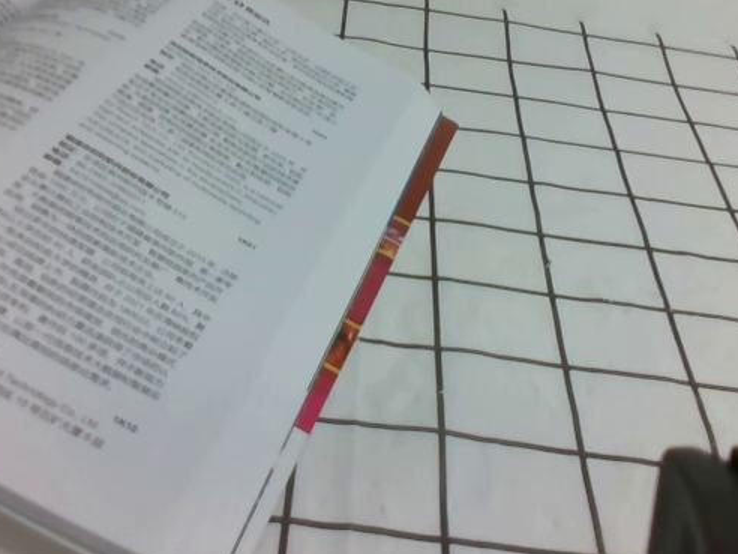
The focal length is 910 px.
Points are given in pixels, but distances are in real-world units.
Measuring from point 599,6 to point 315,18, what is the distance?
0.174 metres

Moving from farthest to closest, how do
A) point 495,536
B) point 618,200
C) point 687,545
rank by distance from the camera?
point 618,200 → point 495,536 → point 687,545

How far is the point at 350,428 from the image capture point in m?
0.299

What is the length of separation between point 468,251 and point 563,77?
175mm

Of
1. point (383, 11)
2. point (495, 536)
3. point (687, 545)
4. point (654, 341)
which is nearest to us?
point (687, 545)

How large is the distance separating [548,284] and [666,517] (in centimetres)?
26.3

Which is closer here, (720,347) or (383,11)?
(720,347)

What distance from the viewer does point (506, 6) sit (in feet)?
1.823

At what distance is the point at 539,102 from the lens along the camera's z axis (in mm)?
484

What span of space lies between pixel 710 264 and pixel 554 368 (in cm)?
11.1

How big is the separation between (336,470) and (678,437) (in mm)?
124

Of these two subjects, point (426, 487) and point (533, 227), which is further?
point (533, 227)

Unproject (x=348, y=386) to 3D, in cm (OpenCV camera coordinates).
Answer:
(-0.7, 3.8, 31.2)

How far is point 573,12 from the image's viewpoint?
1.825 ft

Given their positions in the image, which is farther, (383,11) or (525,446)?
(383,11)

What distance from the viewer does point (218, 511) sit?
0.251 metres

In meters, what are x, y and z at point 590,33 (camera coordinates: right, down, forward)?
(0.133, -0.147, 0.553)

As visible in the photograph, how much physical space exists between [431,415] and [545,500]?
4.6cm

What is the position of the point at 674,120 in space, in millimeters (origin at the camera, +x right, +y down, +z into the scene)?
(164, -84, 493)

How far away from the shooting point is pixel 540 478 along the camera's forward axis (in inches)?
11.71

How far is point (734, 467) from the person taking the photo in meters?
0.108

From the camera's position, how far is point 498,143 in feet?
1.469

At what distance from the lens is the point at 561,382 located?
332 mm
